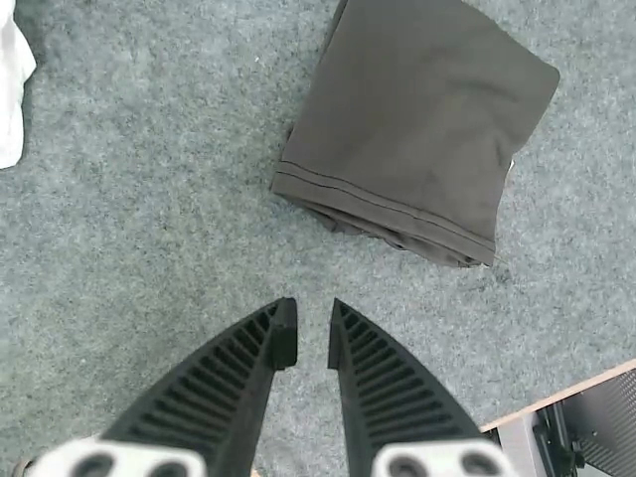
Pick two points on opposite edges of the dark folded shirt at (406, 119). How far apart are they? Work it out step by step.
Actual size ~ 14.3 cm
Edge pixels: (311, 84), (512, 158)
Size in the image = sqrt((512 - 311)**2 + (158 - 84)**2) = 214 px
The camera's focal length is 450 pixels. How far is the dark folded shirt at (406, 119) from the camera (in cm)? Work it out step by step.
Distance = focal length * actual size / size in the image = 450 * 14.3 / 214 = 30.1 cm
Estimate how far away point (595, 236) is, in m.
0.340
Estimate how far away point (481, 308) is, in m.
0.317
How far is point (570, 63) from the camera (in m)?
0.329
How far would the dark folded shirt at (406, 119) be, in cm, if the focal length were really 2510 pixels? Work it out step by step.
Distance = focal length * actual size / size in the image = 2510 * 14.3 / 214 = 167.7 cm
